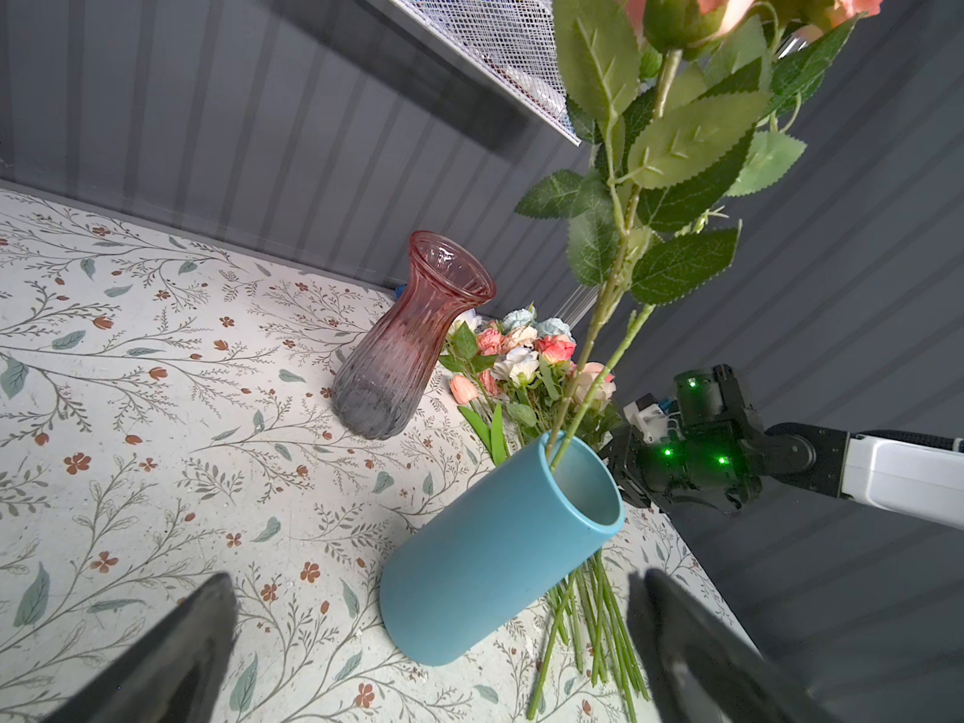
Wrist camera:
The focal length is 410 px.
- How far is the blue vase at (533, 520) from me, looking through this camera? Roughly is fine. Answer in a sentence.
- Looking through the camera, the blue vase is about 25 centimeters away.
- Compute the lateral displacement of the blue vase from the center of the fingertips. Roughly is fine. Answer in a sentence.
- The sideways correction needed to align the end effector with the blue vase is 6 centimeters to the right.
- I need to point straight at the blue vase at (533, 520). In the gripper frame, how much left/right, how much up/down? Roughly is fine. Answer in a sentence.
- It's 6 centimeters to the right and 11 centimeters down in the gripper's frame.
